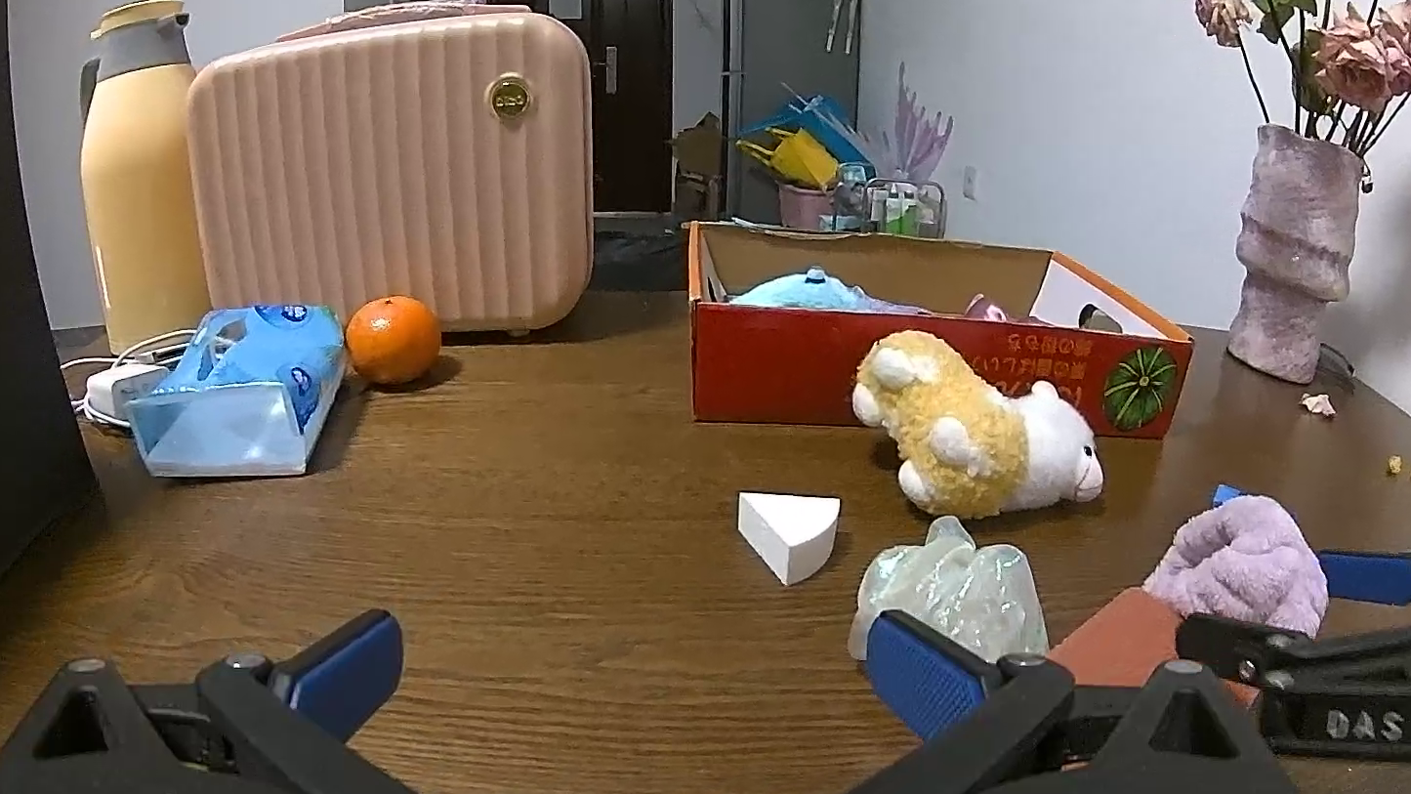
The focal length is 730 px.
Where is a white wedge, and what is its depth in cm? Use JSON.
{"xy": [788, 531], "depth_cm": 28.4}
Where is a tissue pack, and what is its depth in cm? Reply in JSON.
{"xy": [239, 390], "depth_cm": 33.2}
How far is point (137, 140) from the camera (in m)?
0.45
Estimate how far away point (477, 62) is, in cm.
42.5
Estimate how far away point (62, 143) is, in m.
2.28
